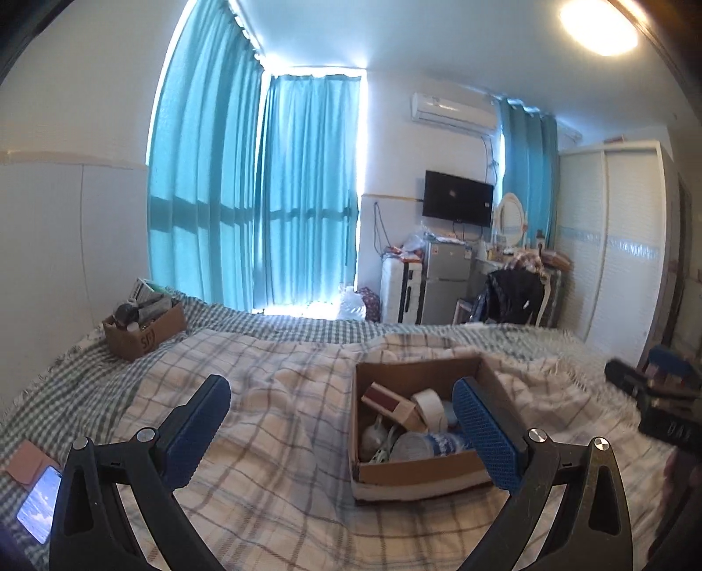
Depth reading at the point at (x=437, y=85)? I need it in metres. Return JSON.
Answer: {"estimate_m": 1.93}
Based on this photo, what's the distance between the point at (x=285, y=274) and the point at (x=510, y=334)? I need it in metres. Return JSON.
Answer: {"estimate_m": 2.17}
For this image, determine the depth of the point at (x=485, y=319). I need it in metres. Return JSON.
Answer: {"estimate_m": 1.48}
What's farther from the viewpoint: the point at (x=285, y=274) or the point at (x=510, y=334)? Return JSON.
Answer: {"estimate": "point at (x=285, y=274)"}
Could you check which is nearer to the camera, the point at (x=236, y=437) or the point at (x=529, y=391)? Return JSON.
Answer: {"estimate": "point at (x=236, y=437)"}
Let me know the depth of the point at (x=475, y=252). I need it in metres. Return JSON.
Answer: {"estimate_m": 2.33}
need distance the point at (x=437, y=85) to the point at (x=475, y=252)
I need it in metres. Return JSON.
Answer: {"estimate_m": 1.76}
